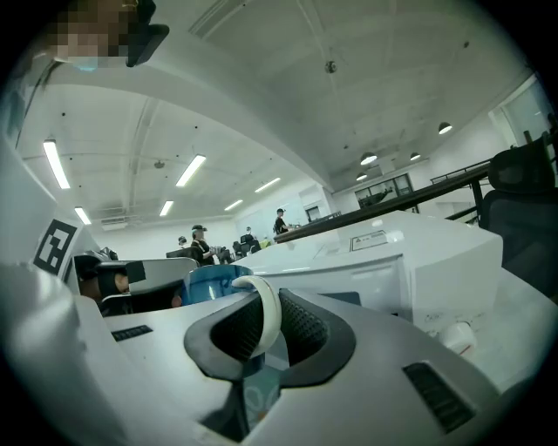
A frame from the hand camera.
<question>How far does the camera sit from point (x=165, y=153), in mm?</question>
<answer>The depth is 2294 millimeters.</answer>
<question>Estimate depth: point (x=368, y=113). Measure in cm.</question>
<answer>Estimated at 248.5 centimeters.</answer>
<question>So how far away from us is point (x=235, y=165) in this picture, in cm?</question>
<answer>Depth: 394.0 centimeters.</answer>
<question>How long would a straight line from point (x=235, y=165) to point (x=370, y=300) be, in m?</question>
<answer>About 4.545 meters.</answer>
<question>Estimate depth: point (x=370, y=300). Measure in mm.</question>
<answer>Somewhere near 94 millimeters.</answer>
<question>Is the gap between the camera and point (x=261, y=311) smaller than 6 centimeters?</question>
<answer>no</answer>
